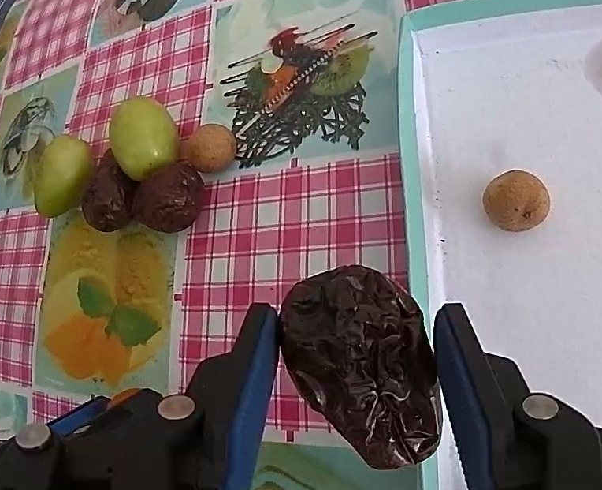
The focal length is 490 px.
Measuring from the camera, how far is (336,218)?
0.22 metres

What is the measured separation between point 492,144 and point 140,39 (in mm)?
246

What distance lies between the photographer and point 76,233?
0.28 metres

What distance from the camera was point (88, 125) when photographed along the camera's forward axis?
0.30 metres

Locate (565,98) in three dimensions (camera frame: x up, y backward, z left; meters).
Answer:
(0.063, -0.182, -0.116)

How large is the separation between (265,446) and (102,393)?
0.10 m

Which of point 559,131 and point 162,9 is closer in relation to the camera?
point 559,131

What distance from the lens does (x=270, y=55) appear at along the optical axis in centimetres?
25.6

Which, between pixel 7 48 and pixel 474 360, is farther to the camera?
pixel 7 48

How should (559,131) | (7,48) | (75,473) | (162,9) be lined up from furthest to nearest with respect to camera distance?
1. (7,48)
2. (162,9)
3. (559,131)
4. (75,473)

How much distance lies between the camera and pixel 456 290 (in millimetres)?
184

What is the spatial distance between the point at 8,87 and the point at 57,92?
9.0cm

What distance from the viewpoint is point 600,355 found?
154 mm

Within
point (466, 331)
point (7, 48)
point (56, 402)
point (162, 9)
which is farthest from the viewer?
point (7, 48)

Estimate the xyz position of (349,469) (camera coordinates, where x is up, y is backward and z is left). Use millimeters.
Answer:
(-93, -185, -18)

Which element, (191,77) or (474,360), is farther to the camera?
(191,77)

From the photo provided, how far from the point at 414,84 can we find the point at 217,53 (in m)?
0.14

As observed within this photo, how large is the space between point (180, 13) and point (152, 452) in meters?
0.29

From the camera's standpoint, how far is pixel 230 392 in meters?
0.09

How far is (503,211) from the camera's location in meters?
0.17

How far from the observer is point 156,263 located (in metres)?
0.25

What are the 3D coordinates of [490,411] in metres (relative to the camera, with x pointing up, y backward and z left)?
(-0.030, -0.076, -0.032)

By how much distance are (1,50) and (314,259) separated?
406 mm
